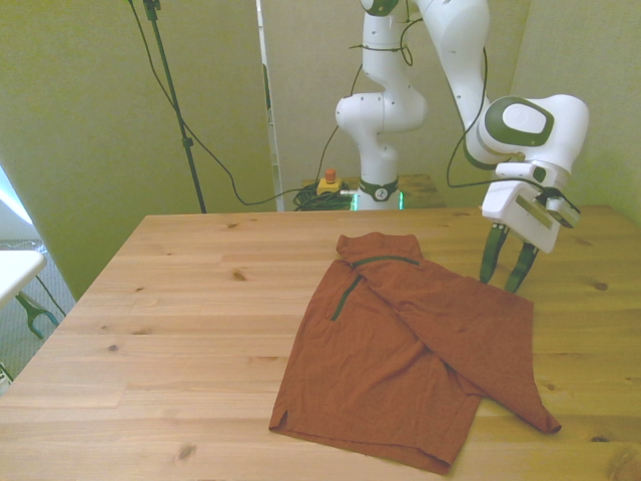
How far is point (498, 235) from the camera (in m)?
0.645
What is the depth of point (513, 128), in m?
0.648
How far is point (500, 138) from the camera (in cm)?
66.4
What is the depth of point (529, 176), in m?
0.623
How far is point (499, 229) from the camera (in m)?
0.644
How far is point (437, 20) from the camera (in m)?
0.712
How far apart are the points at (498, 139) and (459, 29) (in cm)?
21.5
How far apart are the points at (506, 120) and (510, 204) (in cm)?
14.5
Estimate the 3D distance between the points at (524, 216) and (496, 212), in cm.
7.0
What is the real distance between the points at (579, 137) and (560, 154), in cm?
4.4
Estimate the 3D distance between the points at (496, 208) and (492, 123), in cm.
15.5
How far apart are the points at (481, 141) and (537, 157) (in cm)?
9.7
